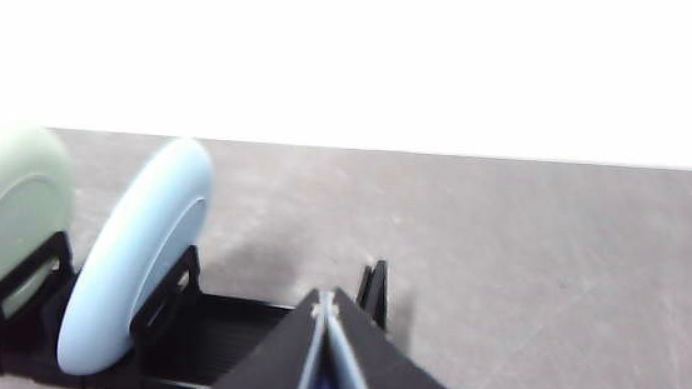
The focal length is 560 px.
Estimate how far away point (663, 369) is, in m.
0.45
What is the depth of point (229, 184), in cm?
75.3
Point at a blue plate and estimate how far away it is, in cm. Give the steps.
Pixel: (135, 258)
Endpoints: (63, 372), (203, 148)
Size in the image = √((203 - 63)² + (372 - 148)²) = 264 px
True size ≈ 18.5 cm
Distance from the camera = focal length × true size / size in the image = 560 × 18.5 / 264 = 39.2 cm
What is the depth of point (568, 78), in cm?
74.7
